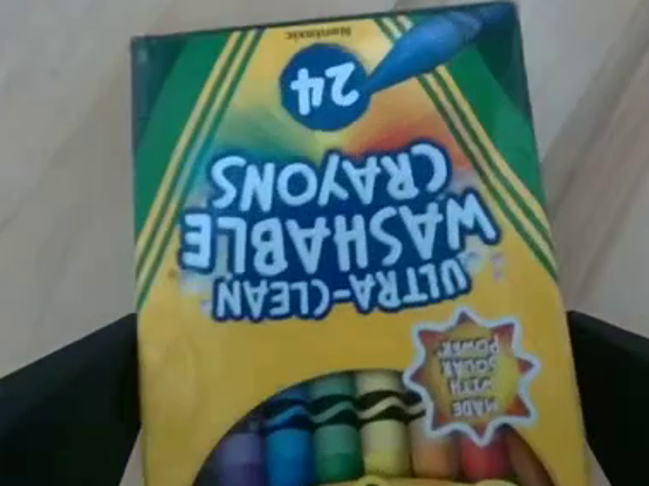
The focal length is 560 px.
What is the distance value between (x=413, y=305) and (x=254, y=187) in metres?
0.033

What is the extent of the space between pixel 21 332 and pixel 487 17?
0.370 feet

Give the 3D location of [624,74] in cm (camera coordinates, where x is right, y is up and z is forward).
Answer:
(6.6, 3.7, 12.5)

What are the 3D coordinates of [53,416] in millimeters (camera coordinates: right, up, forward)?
(-36, -23, 71)

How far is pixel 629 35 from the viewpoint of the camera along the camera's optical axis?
126 mm

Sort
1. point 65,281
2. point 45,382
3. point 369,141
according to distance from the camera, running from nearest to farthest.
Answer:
1. point 45,382
2. point 369,141
3. point 65,281

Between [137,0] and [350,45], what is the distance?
62mm

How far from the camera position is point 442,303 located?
91 millimetres

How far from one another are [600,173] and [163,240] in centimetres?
9.2

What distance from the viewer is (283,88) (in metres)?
0.095

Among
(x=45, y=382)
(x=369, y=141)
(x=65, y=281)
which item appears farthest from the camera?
(x=65, y=281)

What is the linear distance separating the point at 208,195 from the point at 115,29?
62mm

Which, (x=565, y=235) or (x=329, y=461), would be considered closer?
(x=329, y=461)

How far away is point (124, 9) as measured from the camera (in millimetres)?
128

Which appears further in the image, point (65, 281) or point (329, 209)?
point (65, 281)

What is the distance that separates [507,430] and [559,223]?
0.168 ft

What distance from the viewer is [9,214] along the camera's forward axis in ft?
0.397

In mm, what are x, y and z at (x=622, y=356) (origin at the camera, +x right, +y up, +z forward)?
(47, -18, 88)

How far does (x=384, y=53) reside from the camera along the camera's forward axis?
0.097m

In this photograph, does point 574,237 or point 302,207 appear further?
point 574,237

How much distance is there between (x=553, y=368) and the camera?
8.9 centimetres

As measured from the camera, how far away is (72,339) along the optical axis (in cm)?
11.7

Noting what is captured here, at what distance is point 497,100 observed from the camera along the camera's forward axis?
96 mm
